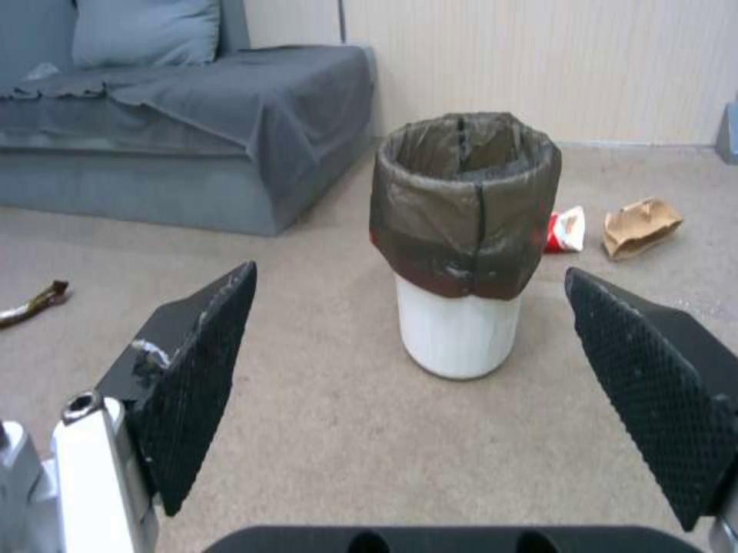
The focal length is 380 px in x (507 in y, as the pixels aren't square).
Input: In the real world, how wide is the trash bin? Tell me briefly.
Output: Close to 25.5 cm.
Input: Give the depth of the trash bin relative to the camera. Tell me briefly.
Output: Depth: 48.4 cm.
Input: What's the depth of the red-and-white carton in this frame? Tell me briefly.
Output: Roughly 85.4 cm from the viewpoint.
